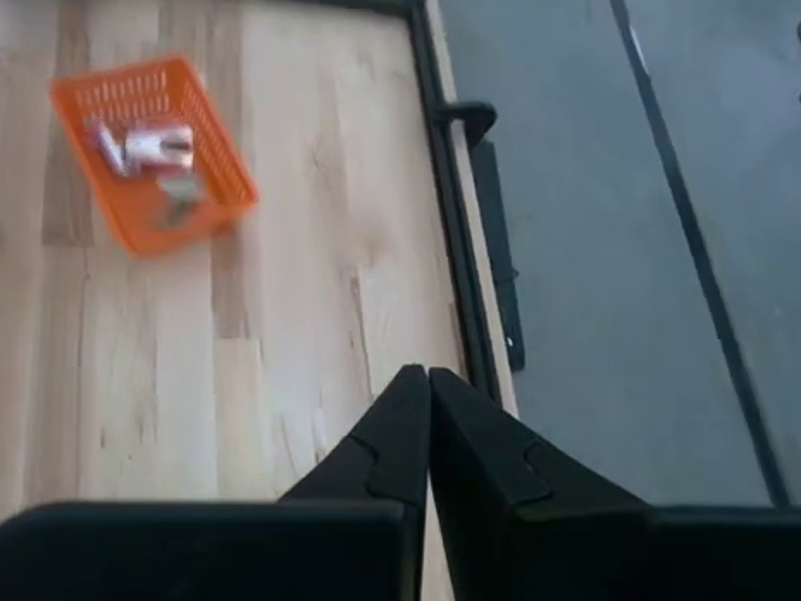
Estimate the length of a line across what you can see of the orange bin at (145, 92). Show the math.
Real span ~ 12.1 cm
Opposite edges: (88, 178), (217, 116)
Span in the image = sqrt((217 - 88)**2 + (178 - 116)**2) = 143 px
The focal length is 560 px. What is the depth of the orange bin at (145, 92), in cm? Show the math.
Distance from the camera = focal length * real span / span in the image = 560 * 12.1 / 143 = 47.4 cm
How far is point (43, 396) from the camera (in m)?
0.41
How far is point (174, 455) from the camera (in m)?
0.42
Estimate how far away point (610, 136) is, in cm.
195.6
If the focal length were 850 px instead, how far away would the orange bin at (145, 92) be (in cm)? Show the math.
Distance from the camera = focal length * real span / span in the image = 850 * 12.1 / 143 = 71.9 cm
